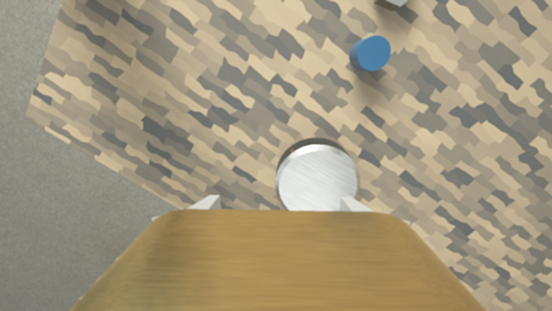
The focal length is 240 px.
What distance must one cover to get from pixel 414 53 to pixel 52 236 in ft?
5.55

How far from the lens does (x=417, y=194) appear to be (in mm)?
274

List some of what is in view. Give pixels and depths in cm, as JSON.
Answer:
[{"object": "can", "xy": [316, 175], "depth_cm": 23.4}, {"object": "cap", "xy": [370, 53], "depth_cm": 20.0}]

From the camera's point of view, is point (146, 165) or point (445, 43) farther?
point (146, 165)

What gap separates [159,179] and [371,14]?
0.918 feet

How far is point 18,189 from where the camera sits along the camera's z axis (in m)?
1.14

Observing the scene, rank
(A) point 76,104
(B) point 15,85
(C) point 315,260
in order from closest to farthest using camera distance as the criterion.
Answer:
(C) point 315,260 < (A) point 76,104 < (B) point 15,85

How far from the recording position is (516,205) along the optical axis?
10.76 inches

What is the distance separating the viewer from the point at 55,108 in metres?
0.26

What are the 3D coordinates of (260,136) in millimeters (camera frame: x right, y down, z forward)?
(-16, -21, 259)

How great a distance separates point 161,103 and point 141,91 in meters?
0.02

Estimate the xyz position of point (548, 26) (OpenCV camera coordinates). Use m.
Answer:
(0.243, -0.115, 0.214)

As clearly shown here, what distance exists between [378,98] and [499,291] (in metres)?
0.31

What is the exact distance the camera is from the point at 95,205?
1149 mm

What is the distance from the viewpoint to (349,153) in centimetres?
26.1

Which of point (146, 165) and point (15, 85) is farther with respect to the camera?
point (15, 85)

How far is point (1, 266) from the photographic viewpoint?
4.295 ft

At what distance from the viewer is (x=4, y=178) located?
1.12 metres
